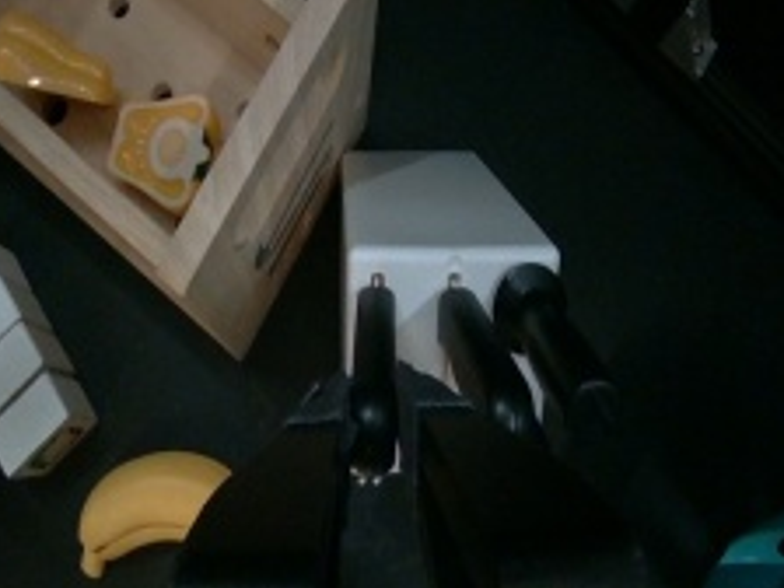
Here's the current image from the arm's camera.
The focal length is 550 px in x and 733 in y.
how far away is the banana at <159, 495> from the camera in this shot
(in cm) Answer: 26.1 cm.
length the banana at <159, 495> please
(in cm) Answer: 7.5 cm.
